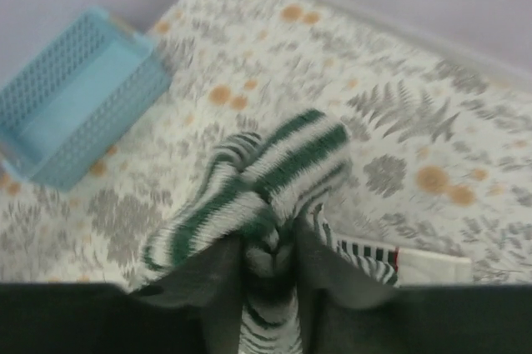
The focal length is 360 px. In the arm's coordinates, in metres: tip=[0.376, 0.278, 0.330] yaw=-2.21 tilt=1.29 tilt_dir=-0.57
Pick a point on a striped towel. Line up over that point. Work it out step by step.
Striped towel: pixel (274, 174)
Where the gripper would land: (269, 221)
Gap right in the image ~ 0.006 m
Gap up in the image ~ 0.014 m
Image right, in the arm's axes = (cos(yaw), sin(yaw)) = (cos(-2.21), sin(-2.21)) = (-0.597, -0.803)
Image up, in the arm's axes = (-sin(yaw), cos(yaw)) = (0.803, -0.597)
Move = gap right * image right + gap up * image up = 0.006 * (-0.597, -0.803) + 0.014 * (0.803, -0.597) = (0.008, -0.013) m
Target = tip + move = (0.376, 0.278) + (0.008, -0.013) = (0.384, 0.265) m
Length of the move = sqrt(0.008**2 + (-0.013)**2) = 0.015 m
Lined up before moving (within 0.02 m)? 0.015 < 0.02, so yes
